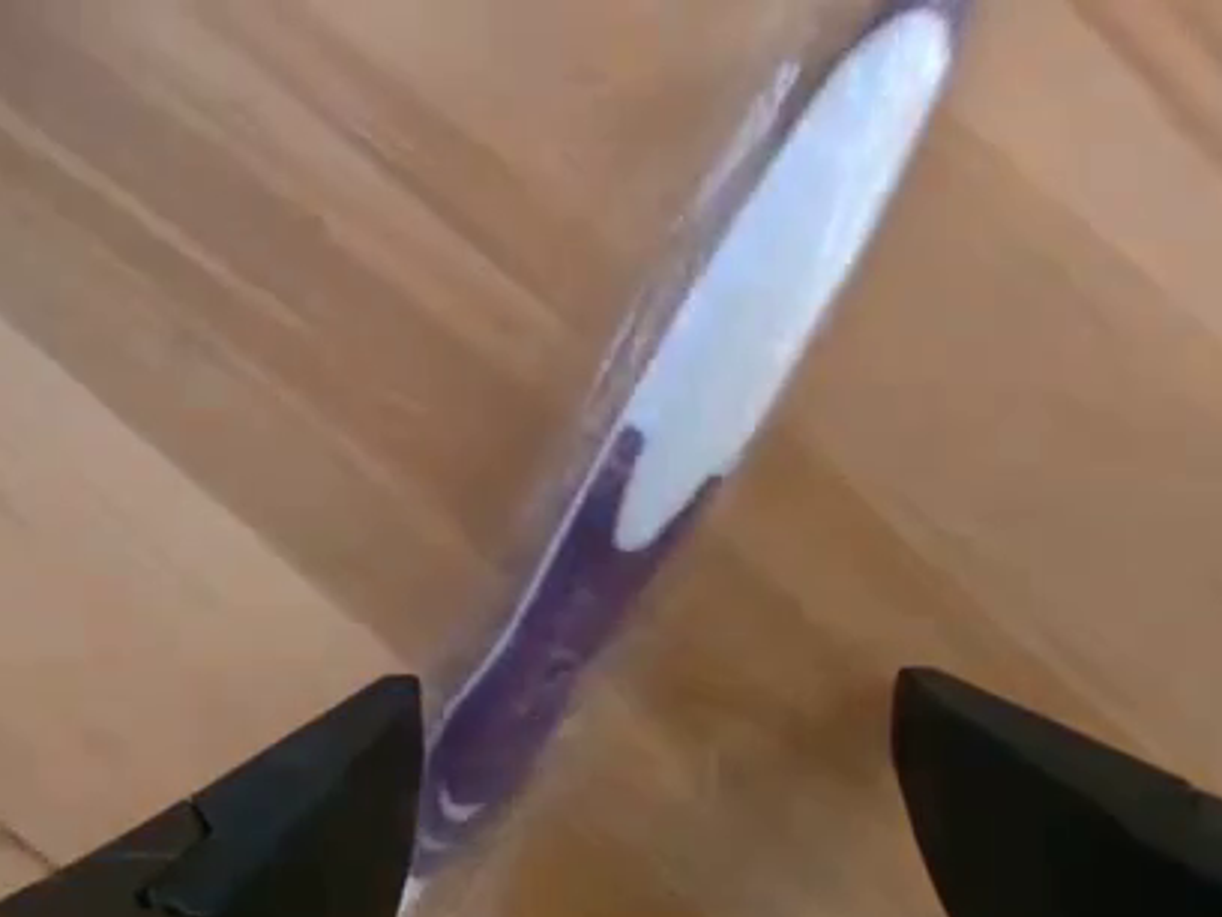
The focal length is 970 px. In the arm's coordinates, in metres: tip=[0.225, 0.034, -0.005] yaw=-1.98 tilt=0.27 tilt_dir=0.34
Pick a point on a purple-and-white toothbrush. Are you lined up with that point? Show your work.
Purple-and-white toothbrush: at (654, 451)
Where the gripper would land: (681, 684)
Offset right in the picture ≈ -0.003 m
Offset up in the picture ≈ 0.028 m
Picture right, in the arm's axes = (cos(yaw), sin(yaw)) = (cos(-1.98), sin(-1.98)) = (-0.398, -0.917)
Picture up, in the arm's axes = (-sin(yaw), cos(yaw)) = (0.917, -0.398)
Move = offset right × picture right + offset up × picture up = -0.003 × (-0.398, -0.917) + 0.028 × (0.917, -0.398) = (0.027, -0.008) m
New position = tip + move = (0.225, 0.034) + (0.027, -0.008) = (0.252, 0.026) m
Distance to move = √(0.027² + (-0.008)²) = 0.028 m
Lined up (within 0.02 m)? 0.028 ≥ 0.02, so no
